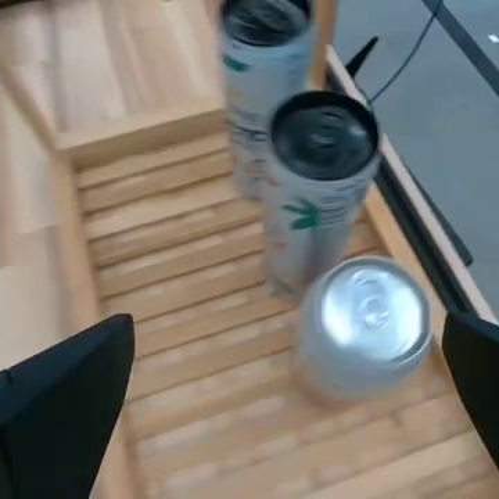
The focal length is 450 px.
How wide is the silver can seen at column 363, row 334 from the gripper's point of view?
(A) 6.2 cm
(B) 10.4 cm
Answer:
A
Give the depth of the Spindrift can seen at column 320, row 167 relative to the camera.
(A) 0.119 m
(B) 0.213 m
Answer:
B
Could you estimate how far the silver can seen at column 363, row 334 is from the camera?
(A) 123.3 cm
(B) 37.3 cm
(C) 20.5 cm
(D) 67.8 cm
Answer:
C
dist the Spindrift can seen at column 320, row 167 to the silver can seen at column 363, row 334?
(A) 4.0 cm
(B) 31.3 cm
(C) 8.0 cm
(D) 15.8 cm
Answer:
C
